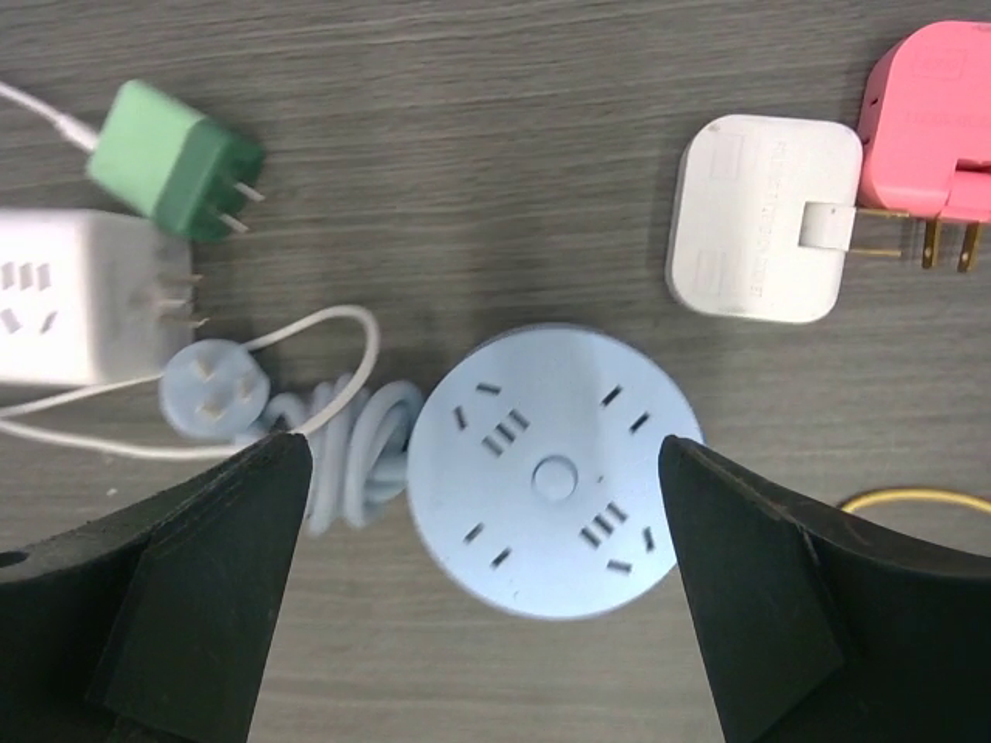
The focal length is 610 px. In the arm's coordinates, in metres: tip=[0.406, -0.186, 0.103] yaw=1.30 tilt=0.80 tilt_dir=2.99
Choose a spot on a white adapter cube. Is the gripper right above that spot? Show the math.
White adapter cube: pixel (78, 294)
Going straight down, the gripper lands at: (503, 417)
Error right in the image ~ -0.129 m
Error up in the image ~ 0.040 m
Image right, in the arm's axes = (cos(yaw), sin(yaw)) = (cos(1.30), sin(1.30)) = (0.267, 0.964)
Image up, in the arm's axes = (-sin(yaw), cos(yaw)) = (-0.964, 0.267)
Move = error right * image right + error up * image up = -0.129 * (0.267, 0.964) + 0.040 * (-0.964, 0.267) = (-0.073, -0.114) m
Target = tip + move = (0.406, -0.186) + (-0.073, -0.114) = (0.333, -0.300) m
Length of the move = sqrt((-0.073)**2 + (-0.114)**2) = 0.135 m
Lined up (within 0.02 m)? 0.135 >= 0.02, so no
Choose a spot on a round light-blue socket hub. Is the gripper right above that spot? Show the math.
Round light-blue socket hub: pixel (553, 469)
Going straight down, the gripper lands at: (503, 417)
Error right in the image ~ 0.017 m
Error up in the image ~ -0.017 m
Image right, in the arm's axes = (cos(yaw), sin(yaw)) = (cos(1.30), sin(1.30)) = (0.267, 0.964)
Image up, in the arm's axes = (-sin(yaw), cos(yaw)) = (-0.964, 0.267)
Move = error right * image right + error up * image up = 0.017 * (0.267, 0.964) + (-0.017) * (-0.964, 0.267) = (0.021, 0.012) m
Target = tip + move = (0.406, -0.186) + (0.021, 0.012) = (0.427, -0.174) m
Length of the move = sqrt(0.021**2 + 0.012**2) = 0.024 m
Lined up (within 0.02 m)? 0.024 >= 0.02, so no
